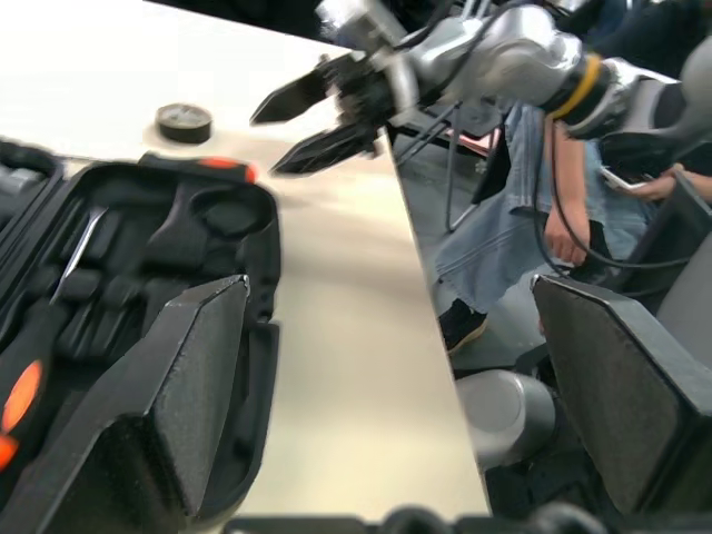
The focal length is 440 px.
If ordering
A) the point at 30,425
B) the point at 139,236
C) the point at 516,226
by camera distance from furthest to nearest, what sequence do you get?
1. the point at 516,226
2. the point at 139,236
3. the point at 30,425

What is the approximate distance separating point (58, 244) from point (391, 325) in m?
0.21

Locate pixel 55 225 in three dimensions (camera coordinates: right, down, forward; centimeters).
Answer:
(-18.3, -2.7, 26.6)

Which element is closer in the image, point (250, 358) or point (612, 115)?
point (250, 358)

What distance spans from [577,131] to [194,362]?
0.39m

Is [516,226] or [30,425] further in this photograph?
[516,226]

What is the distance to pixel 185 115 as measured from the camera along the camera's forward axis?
1.328 ft

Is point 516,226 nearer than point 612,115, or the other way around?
point 612,115

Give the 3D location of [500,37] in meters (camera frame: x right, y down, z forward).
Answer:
(0.107, -0.171, 0.317)

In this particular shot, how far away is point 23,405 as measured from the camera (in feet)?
0.62

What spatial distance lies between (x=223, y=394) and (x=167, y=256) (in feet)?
0.70

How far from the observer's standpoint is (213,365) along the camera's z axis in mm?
80

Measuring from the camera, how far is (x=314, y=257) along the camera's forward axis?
1.078ft

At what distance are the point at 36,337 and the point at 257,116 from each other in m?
0.24

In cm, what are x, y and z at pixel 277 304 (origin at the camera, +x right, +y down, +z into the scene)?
(-5.0, 2.3, 28.9)

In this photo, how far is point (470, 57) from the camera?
0.32 meters

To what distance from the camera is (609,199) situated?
35.81 inches

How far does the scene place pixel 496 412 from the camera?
0.41 m

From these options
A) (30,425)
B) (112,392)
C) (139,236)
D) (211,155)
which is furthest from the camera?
(211,155)

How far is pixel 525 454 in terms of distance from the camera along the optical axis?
41.0 cm

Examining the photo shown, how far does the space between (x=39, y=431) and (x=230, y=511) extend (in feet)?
0.30

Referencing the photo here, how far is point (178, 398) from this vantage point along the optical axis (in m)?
0.07
